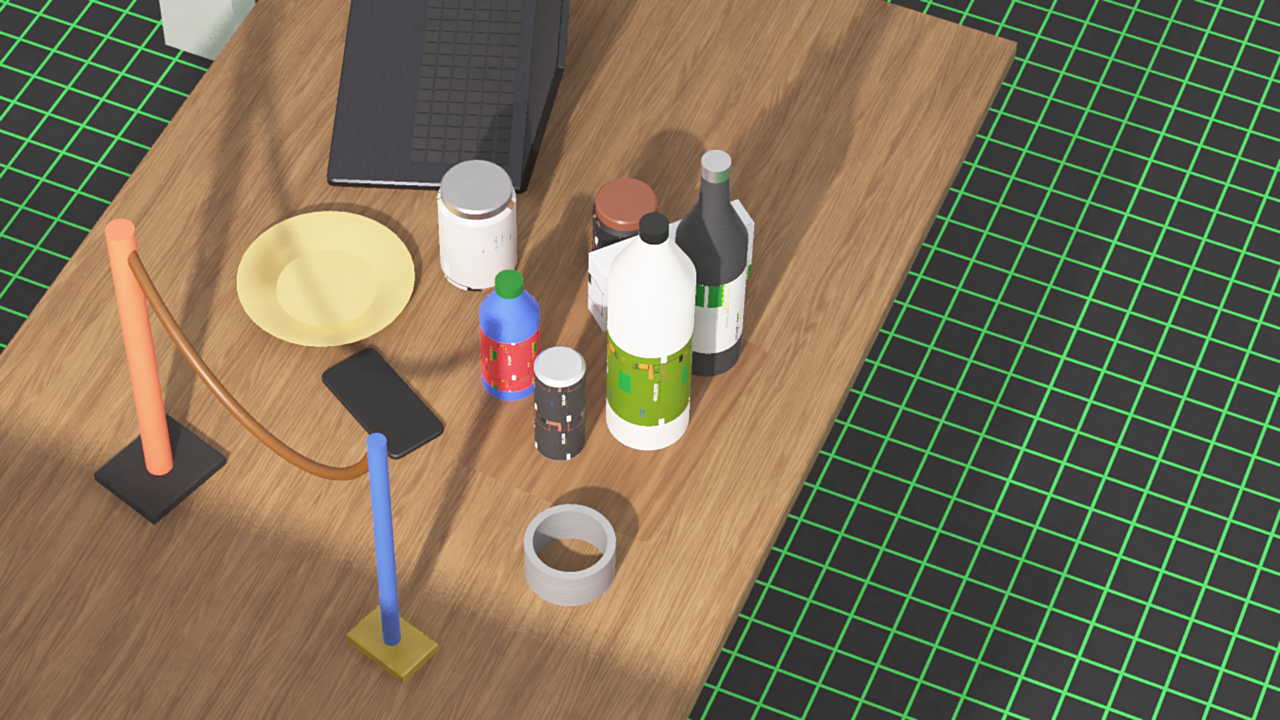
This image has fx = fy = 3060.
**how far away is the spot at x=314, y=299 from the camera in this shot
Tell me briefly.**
Somewhere near 3.34 meters.

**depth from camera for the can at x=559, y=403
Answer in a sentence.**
Its depth is about 3.14 meters.

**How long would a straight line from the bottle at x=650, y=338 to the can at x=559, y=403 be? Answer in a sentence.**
It comes to 0.13 meters.

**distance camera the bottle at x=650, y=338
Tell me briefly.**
Depth: 3.08 meters.

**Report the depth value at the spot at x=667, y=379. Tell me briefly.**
Approximately 3.14 meters.

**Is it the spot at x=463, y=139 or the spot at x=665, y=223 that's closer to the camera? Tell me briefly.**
The spot at x=665, y=223, it seems.

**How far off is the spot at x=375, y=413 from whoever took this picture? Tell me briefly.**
3.24 meters from the camera.

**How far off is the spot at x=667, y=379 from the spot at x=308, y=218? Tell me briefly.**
Around 0.50 meters.

